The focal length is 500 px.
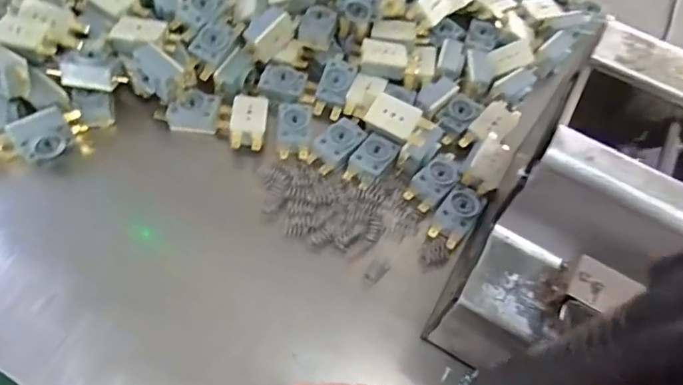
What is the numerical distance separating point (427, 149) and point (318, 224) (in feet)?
0.336

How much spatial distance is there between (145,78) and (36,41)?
0.297ft

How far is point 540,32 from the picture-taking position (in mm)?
485

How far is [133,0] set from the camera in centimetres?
41.9

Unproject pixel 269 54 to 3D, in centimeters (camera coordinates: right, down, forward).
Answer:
(-6.0, -11.6, 42.3)

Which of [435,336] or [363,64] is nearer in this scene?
[435,336]

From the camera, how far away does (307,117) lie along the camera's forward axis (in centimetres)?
39.9

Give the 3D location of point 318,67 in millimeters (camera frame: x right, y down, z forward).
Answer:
(-20, -108, 436)

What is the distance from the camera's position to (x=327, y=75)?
16.46 inches

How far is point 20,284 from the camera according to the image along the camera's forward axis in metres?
0.331

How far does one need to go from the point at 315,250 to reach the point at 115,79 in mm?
198

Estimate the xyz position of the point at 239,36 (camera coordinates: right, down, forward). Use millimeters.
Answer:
(-84, -128, 415)

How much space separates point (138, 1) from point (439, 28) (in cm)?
26.5

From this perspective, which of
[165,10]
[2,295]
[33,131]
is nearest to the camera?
[2,295]

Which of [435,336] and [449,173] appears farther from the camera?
[449,173]

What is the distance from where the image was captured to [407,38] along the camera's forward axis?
450mm

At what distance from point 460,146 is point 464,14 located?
6.49 inches

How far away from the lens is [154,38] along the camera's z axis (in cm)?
41.0

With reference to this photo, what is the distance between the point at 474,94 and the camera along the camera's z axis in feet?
1.411

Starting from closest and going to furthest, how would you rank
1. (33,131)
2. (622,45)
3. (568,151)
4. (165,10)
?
(568,151) < (622,45) < (33,131) < (165,10)

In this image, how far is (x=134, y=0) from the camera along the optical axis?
0.420m

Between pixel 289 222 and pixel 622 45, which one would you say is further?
pixel 289 222

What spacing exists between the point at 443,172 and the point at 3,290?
31.2cm
